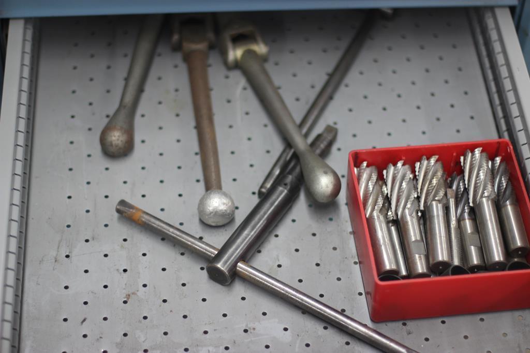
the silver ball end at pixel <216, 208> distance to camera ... 91 cm.
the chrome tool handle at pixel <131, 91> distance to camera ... 99 cm.
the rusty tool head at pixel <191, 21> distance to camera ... 105 cm.
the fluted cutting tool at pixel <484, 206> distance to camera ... 90 cm.
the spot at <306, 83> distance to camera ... 103 cm.
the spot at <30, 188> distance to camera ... 95 cm.
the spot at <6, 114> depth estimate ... 93 cm.
